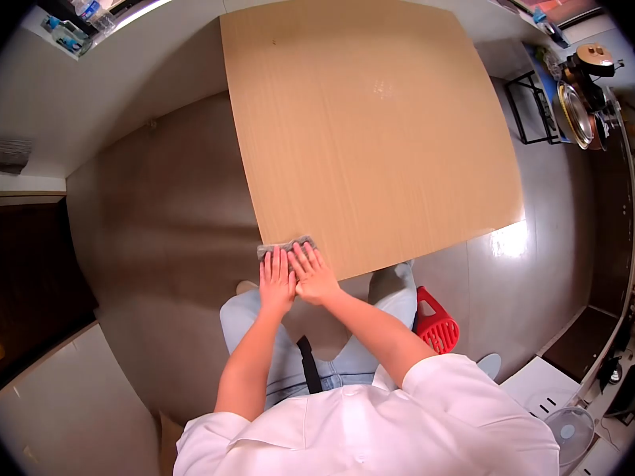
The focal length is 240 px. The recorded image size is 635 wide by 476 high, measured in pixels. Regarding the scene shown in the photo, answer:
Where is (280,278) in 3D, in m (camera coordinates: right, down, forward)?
(-0.087, 0.095, 0.563)

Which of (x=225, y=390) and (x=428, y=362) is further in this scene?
(x=225, y=390)

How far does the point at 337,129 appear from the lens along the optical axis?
55.9 cm

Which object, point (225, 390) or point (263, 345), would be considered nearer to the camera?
point (225, 390)

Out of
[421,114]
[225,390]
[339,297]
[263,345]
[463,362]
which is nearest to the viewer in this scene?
[463,362]

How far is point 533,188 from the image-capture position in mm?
1159

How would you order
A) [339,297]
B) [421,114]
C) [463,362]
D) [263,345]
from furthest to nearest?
1. [421,114]
2. [339,297]
3. [263,345]
4. [463,362]

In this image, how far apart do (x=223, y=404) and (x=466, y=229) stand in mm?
718

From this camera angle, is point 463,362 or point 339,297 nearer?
point 463,362

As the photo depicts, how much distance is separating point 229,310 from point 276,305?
203mm

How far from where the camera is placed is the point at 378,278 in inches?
34.24

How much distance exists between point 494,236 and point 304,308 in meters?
1.204

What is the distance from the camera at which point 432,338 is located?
2.977 ft

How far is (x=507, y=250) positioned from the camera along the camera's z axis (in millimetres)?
1187

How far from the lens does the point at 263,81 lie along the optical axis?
0.527m

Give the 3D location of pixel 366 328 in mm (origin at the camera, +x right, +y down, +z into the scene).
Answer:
(75, 138, 351)

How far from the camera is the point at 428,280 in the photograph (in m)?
1.199

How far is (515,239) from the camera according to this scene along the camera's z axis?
3.929 feet

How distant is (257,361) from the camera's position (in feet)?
1.115

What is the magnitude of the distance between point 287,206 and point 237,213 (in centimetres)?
52.4

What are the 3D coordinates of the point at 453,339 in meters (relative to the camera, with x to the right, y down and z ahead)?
(0.612, 0.452, 0.904)

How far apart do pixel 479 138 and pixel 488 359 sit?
1.470m

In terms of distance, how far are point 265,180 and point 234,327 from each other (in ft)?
1.266
